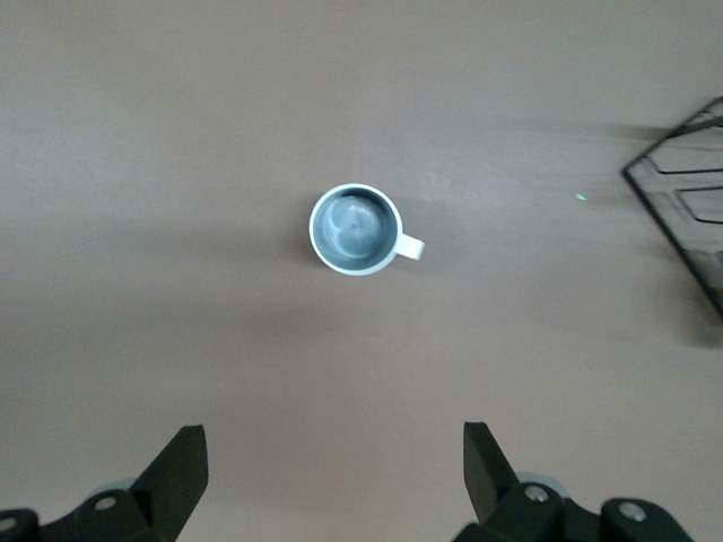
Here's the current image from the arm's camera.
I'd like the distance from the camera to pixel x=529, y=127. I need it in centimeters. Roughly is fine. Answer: I'd estimate 47 cm.
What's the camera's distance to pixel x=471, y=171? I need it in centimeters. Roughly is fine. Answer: The camera is 48 cm from pixel x=471, y=171.
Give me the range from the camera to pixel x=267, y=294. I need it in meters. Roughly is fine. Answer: 0.50 m, roughly.
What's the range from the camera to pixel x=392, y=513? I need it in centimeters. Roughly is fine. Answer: It's 53 cm away.
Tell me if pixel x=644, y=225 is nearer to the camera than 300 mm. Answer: No.
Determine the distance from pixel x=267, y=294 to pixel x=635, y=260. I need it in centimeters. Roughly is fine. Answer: Roughly 42 cm.
